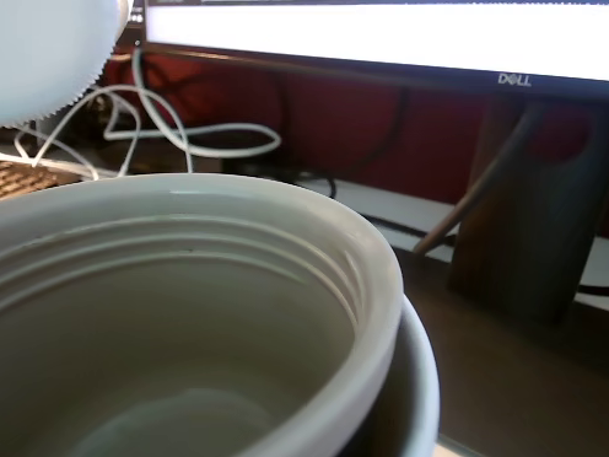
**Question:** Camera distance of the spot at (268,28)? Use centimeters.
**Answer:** approximately 25.1 centimetres

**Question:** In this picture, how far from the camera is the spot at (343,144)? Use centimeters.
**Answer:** approximately 52.6 centimetres

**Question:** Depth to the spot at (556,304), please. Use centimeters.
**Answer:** approximately 25.1 centimetres

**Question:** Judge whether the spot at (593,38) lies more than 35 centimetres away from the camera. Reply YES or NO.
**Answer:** NO

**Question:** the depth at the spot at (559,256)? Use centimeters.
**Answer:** approximately 24.0 centimetres

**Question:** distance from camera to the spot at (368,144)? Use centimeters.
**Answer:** approximately 50.9 centimetres

